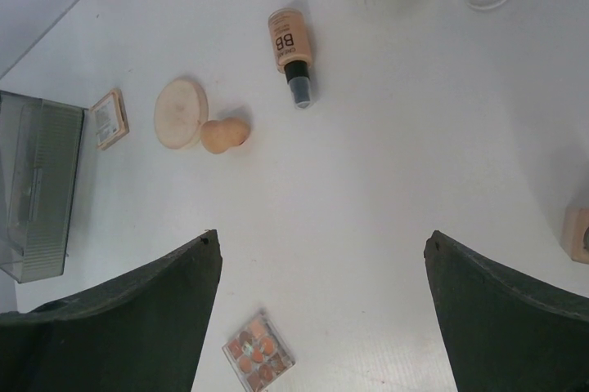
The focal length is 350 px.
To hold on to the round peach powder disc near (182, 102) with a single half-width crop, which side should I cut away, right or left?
right

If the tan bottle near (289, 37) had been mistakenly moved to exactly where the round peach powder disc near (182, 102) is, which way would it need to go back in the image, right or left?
right

